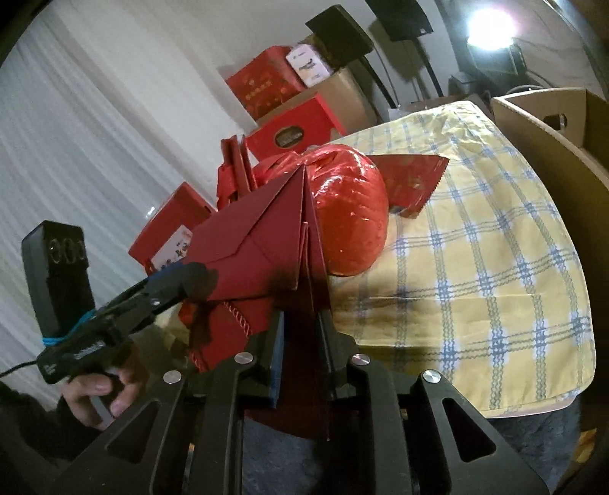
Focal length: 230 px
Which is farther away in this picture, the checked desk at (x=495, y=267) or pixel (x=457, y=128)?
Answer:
Pixel (x=457, y=128)
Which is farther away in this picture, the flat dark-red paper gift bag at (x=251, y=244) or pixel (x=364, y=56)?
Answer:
Pixel (x=364, y=56)
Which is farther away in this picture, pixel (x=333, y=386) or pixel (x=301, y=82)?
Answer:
Pixel (x=301, y=82)
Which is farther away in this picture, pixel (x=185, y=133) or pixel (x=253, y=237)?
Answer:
Pixel (x=185, y=133)
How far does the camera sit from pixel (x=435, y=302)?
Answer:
12.5 centimeters
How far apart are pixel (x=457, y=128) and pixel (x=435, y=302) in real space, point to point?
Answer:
23.4 centimeters
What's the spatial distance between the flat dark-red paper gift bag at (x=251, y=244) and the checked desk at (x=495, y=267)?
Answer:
15.5 centimeters
